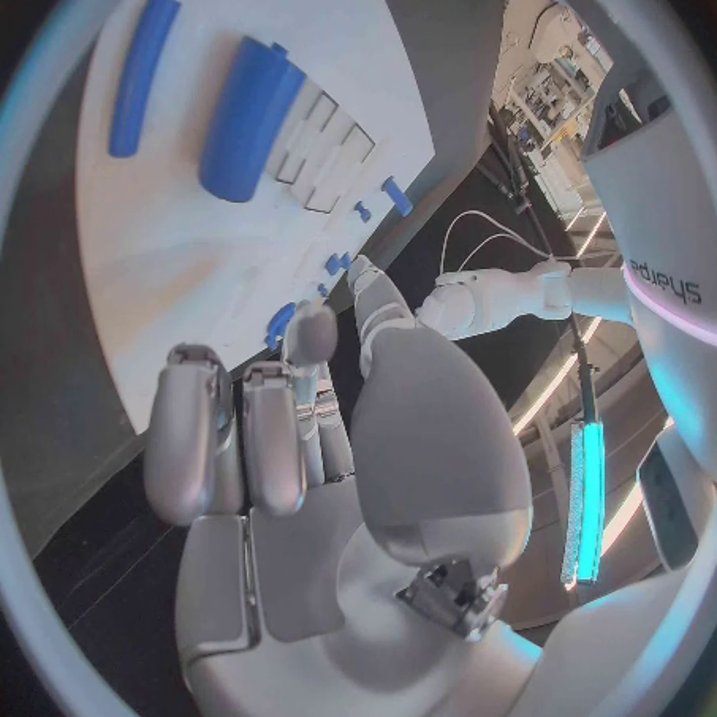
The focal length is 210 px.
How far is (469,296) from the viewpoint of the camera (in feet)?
1.198

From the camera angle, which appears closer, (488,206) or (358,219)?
(358,219)

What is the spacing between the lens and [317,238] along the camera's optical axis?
0.240m

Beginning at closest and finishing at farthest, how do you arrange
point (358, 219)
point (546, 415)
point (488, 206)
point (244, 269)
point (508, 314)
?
point (244, 269) → point (358, 219) → point (508, 314) → point (488, 206) → point (546, 415)

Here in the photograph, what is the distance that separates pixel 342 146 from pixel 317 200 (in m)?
0.042

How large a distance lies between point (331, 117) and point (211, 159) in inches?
3.17

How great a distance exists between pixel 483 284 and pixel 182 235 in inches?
17.80

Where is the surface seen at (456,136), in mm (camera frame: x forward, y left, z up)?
(280, -175, 315)

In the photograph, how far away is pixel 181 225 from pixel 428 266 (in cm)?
77.0

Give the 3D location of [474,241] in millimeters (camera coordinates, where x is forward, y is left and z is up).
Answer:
(656, -410, 332)

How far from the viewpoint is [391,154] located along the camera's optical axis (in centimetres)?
20.4

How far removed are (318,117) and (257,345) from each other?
12.03 inches

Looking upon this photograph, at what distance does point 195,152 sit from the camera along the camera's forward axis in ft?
0.236

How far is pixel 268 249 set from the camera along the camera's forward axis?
188mm

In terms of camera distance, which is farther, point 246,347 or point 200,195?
point 246,347

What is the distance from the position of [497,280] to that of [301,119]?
1.382 feet

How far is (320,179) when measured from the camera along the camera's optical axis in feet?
0.470

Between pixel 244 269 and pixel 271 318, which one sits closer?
pixel 244 269

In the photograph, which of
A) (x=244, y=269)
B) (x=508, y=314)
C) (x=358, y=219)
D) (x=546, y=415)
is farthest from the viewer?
(x=546, y=415)

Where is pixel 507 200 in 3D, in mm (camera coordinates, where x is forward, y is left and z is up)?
(563, -519, 441)

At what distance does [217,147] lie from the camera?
6.5cm

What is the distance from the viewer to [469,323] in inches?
14.74

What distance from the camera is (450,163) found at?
0.370m
